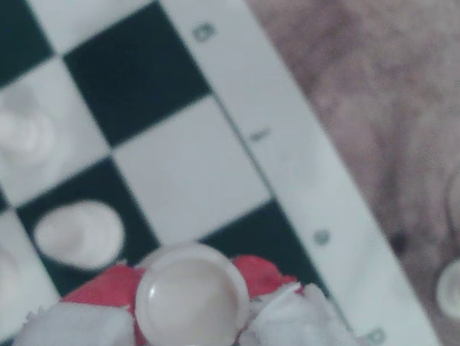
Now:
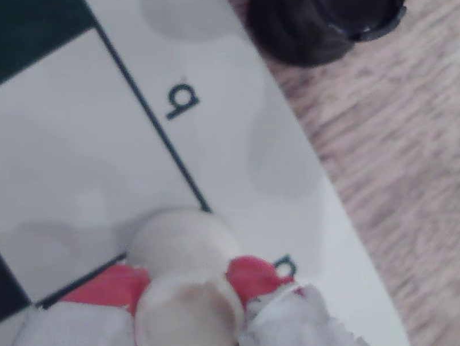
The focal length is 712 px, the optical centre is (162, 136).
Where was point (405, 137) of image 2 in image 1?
out of view
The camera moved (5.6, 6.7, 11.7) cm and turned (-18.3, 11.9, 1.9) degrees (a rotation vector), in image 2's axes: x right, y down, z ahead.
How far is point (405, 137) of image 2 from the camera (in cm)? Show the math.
Match in image 1: out of view, so can't triangulate
Estimated depth ≈ 12.1 cm
